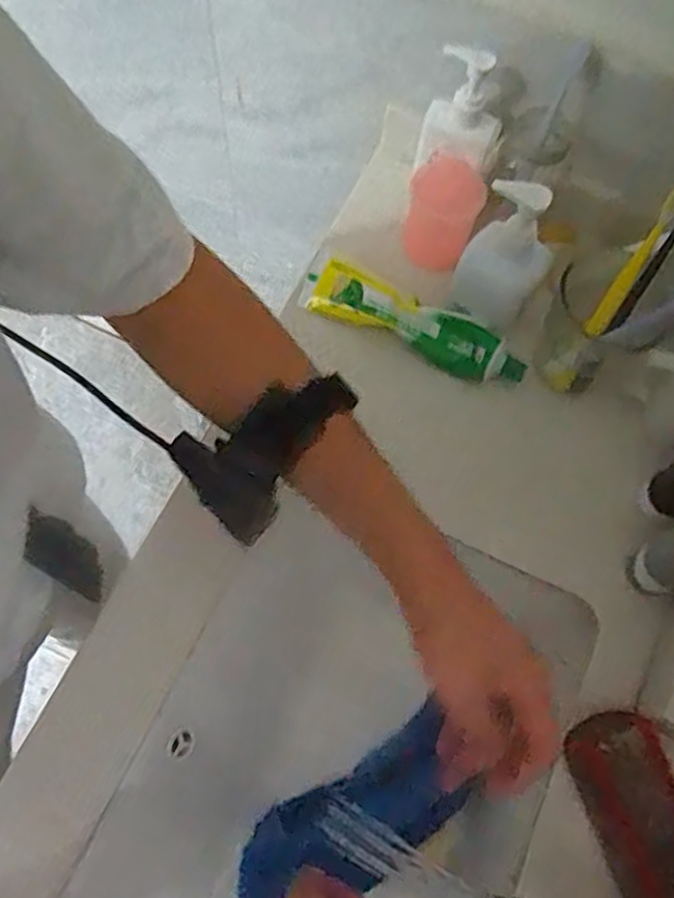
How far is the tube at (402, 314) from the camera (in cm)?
61.1
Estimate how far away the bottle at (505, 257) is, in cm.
55.8
